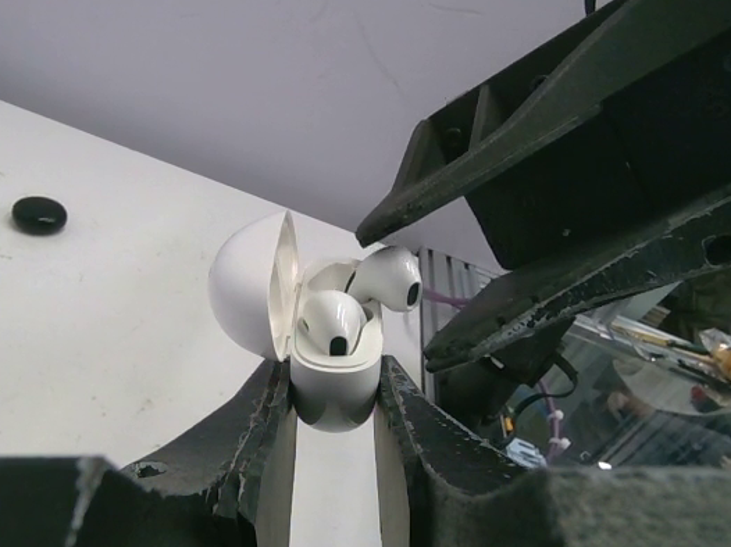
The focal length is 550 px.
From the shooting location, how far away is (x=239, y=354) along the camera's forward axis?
1.616 ft

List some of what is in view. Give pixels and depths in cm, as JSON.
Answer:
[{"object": "open white case", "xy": [238, 290], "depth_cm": 11.6}]

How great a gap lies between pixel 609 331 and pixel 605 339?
27mm

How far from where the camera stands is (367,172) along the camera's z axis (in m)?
0.774

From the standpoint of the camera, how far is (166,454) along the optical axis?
0.078 metres

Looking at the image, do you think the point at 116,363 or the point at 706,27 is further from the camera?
the point at 116,363

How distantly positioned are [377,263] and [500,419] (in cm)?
47.4

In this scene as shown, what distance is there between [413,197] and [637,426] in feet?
2.168

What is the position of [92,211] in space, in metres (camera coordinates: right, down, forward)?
(-0.299, -0.068, 0.583)

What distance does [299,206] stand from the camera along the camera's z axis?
802 mm

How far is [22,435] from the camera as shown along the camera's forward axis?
350mm

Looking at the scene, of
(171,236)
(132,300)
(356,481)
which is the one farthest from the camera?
(171,236)

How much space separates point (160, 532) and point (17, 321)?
0.463m

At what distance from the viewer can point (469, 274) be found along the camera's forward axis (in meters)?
0.811

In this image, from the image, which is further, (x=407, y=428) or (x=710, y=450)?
(x=710, y=450)

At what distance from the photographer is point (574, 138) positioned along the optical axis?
0.169 metres

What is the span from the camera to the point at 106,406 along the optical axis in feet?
1.293

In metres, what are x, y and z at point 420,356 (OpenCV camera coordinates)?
(0.060, 0.091, 0.600)
